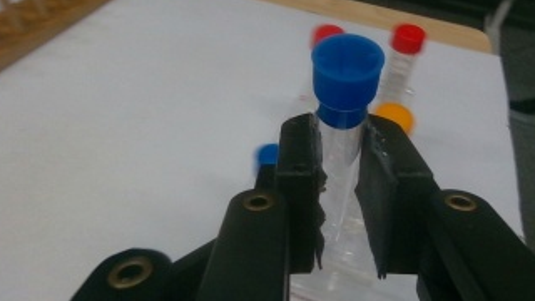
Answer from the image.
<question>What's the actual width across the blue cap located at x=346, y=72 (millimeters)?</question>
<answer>It measures about 14 millimeters.</answer>
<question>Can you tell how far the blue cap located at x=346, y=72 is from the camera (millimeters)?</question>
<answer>77 millimeters, roughly.</answer>
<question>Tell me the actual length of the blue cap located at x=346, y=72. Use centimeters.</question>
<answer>Around 2 centimeters, longest side.</answer>
